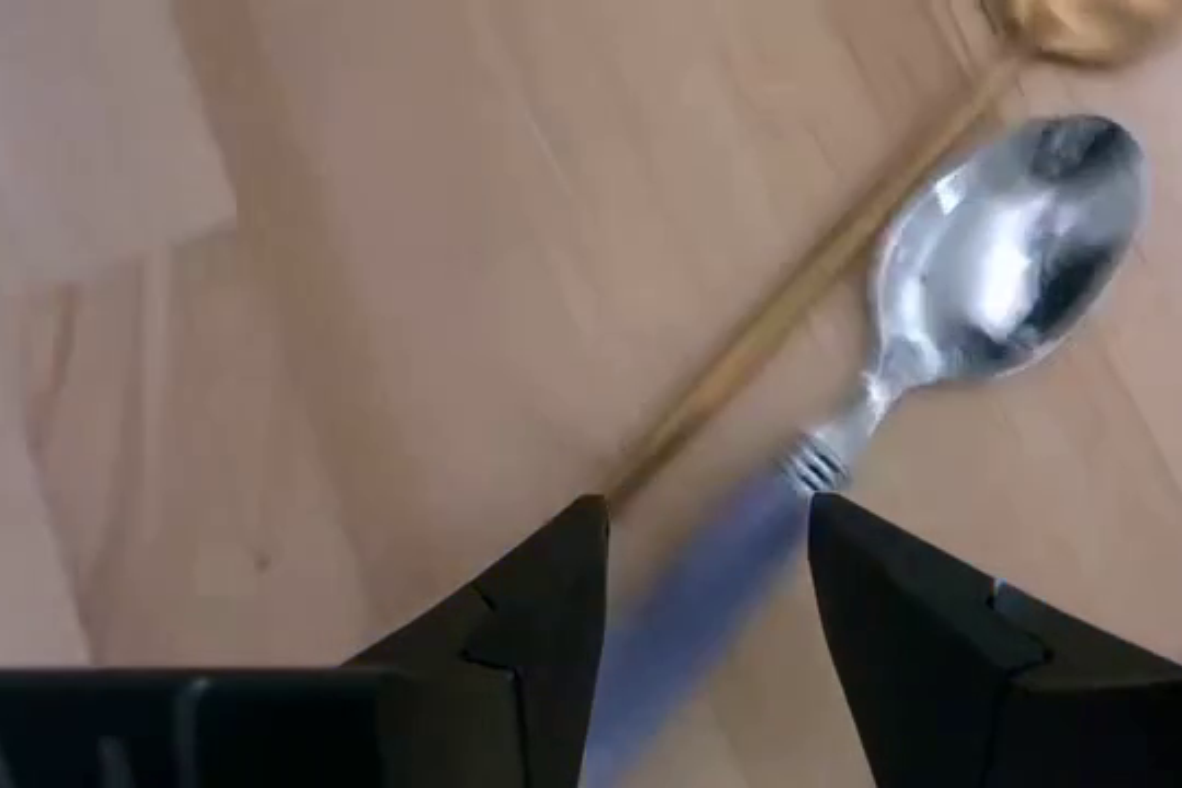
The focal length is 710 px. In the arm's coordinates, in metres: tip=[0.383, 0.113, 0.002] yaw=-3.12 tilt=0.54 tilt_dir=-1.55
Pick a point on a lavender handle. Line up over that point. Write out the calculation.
Lavender handle: at (668, 642)
Spot straight below the gripper: (715, 519)
Error right in the image ≈ -0.007 m
Error up in the image ≈ -0.020 m
Image right, in the arm's axes = (cos(yaw), sin(yaw)) = (cos(-3.12), sin(-3.12)) = (-1.000, -0.022)
Image up, in the arm's axes = (-sin(yaw), cos(yaw)) = (0.022, -1.000)
Move = error right × image right + error up × image up = -0.007 × (-1.000, -0.022) + (-0.020) × (0.022, -1.000) = (0.007, 0.020) m
Target = tip + move = (0.383, 0.113) + (0.007, 0.020) = (0.390, 0.133) m
Length of the move = √(0.007² + 0.020²) = 0.021 m
Lined up to begin with (within 0.02 m)? 0.021 ≥ 0.02, so no
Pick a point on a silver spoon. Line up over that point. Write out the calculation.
Silver spoon: at (999, 255)
Spot straight below the gripper: (715, 519)
Error right in the image ≈ 0.050 m
Error up in the image ≈ 0.045 m
Image right, in the arm's axes = (cos(yaw), sin(yaw)) = (cos(-3.12), sin(-3.12)) = (-1.000, -0.022)
Image up, in the arm's axes = (-sin(yaw), cos(yaw)) = (0.022, -1.000)
Move = error right × image right + error up × image up = 0.050 × (-1.000, -0.022) + 0.045 × (0.022, -1.000) = (-0.049, -0.046) m
Target = tip + move = (0.383, 0.113) + (-0.049, -0.046) = (0.334, 0.067) m
Length of the move = √((-0.049)² + (-0.046)²) = 0.067 m
Lined up to begin with (within 0.02 m)? 0.067 ≥ 0.02, so no
